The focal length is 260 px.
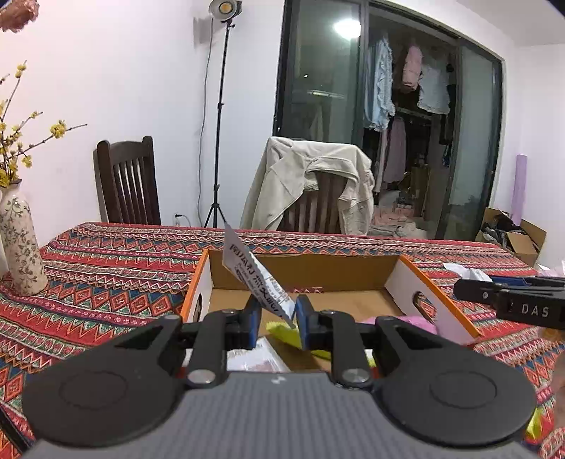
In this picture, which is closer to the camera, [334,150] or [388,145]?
[334,150]

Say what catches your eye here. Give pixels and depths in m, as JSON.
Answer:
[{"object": "orange-rimmed cardboard box", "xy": [406, 282], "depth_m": 0.393}, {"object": "white foil snack sachet", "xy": [254, 274], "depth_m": 0.119}]

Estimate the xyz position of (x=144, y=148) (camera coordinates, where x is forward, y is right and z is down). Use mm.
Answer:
(971, -568, -367)

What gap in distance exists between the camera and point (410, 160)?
3460 mm

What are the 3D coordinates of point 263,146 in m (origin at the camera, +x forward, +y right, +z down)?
(1.825, -0.116, -0.637)

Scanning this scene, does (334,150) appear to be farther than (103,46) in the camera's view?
Yes

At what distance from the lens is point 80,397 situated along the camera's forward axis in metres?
0.040

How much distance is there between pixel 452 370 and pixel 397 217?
12.387 ft

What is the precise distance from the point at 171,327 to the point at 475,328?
1.046 feet

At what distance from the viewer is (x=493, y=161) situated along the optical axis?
1.992 m

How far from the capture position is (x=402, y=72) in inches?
85.09

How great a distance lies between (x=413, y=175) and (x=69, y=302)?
4.196 m

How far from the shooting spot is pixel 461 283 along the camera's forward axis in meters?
0.183

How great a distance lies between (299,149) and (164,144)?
672mm

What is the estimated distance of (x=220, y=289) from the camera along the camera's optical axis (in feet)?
1.358

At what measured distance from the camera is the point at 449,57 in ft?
6.821

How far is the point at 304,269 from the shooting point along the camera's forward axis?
1.365ft

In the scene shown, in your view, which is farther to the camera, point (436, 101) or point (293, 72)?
point (436, 101)
